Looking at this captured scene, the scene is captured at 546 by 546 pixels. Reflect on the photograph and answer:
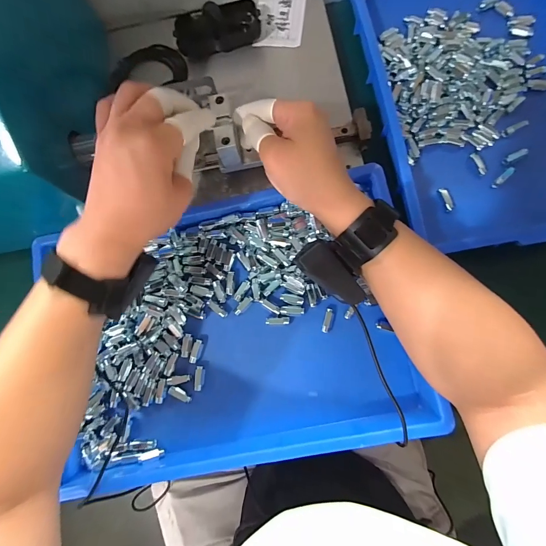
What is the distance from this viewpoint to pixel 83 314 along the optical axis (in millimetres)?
251

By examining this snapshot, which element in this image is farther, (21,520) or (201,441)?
(201,441)

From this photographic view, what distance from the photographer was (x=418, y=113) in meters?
0.393

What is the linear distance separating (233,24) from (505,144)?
14.87 inches

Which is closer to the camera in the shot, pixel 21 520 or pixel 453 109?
pixel 21 520

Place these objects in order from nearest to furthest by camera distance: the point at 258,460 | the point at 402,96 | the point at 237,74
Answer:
the point at 258,460, the point at 402,96, the point at 237,74

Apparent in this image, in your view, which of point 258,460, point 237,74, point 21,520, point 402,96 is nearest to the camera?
point 21,520

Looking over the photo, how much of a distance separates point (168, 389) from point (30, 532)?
0.157 meters

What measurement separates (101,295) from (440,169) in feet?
1.313

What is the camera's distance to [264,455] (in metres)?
0.321

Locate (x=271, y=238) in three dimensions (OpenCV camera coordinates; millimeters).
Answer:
(-2, -41, 373)

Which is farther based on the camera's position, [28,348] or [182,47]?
[182,47]

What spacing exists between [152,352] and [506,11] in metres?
0.631

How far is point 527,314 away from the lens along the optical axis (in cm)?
61.8

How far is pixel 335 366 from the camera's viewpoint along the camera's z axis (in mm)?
363

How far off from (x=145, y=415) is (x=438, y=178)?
45.4 cm

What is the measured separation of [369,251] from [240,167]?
0.582ft

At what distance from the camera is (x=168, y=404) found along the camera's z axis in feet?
1.201

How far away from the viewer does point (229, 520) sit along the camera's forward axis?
17.16 inches

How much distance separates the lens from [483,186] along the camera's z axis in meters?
0.382

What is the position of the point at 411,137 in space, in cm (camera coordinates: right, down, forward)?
(17.4, -17.1, 39.6)

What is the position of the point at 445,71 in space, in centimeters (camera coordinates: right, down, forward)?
(21.6, -25.3, 39.5)

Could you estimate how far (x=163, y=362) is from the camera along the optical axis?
37.1 centimetres
